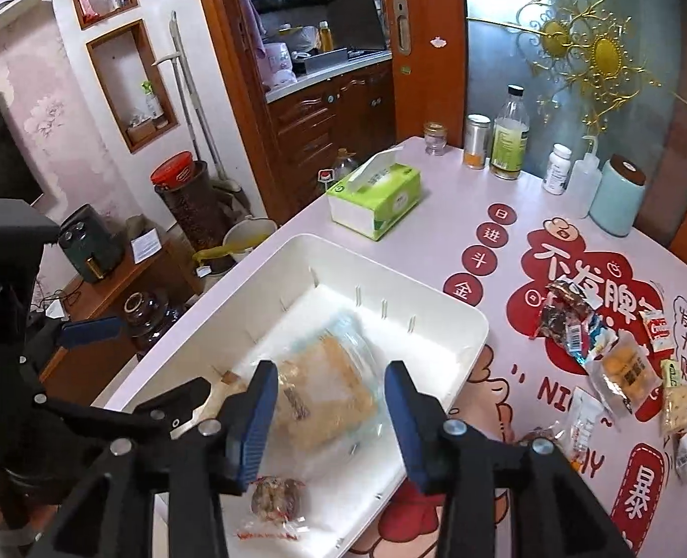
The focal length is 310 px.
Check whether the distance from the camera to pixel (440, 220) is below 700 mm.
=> Yes
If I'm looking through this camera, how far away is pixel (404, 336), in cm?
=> About 35.3 cm
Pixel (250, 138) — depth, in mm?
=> About 1108 mm
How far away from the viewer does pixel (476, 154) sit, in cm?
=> About 56.1 cm
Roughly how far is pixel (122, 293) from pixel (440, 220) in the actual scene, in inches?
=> About 48.4 in
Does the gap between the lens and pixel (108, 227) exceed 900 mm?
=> Yes
